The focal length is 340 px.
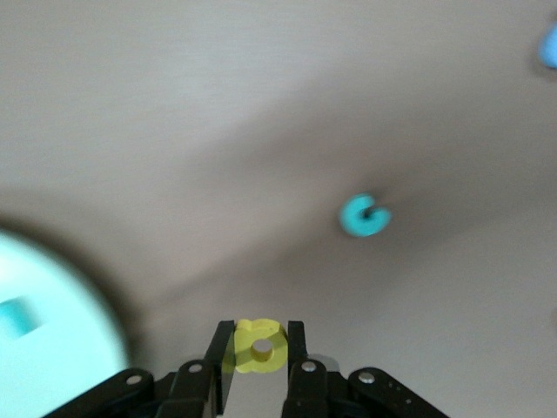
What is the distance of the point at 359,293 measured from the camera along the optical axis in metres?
0.224

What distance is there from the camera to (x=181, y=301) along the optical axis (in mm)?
226

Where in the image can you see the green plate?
[51,286]

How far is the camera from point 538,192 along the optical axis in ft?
0.662

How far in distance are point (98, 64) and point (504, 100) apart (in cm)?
22.4

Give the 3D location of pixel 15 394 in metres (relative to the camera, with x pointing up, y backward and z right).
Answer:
(-0.132, -0.244, -0.193)

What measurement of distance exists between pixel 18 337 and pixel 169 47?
217 millimetres

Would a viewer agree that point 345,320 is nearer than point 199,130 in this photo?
No

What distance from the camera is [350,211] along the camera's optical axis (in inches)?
7.86

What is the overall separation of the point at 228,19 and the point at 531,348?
290mm

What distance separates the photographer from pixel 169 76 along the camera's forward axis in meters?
0.184

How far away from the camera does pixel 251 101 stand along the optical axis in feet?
0.615

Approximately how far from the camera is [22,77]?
185mm

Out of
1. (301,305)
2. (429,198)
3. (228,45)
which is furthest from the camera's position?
(301,305)

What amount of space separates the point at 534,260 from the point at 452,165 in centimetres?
8.8

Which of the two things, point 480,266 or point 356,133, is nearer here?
point 356,133

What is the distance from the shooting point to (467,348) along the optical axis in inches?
9.32

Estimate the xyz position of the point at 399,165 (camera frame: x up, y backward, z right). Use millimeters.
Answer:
(28, -198, 69)
